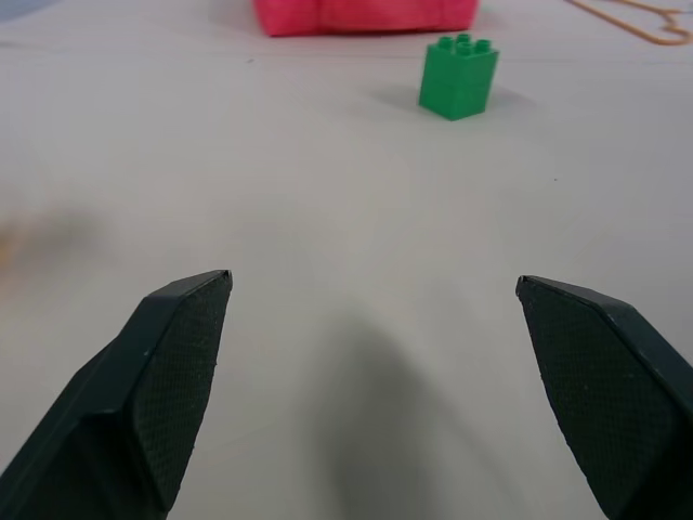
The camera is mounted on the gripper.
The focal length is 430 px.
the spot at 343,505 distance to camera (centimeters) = 9
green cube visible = true
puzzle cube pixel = not found
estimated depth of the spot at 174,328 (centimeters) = 7
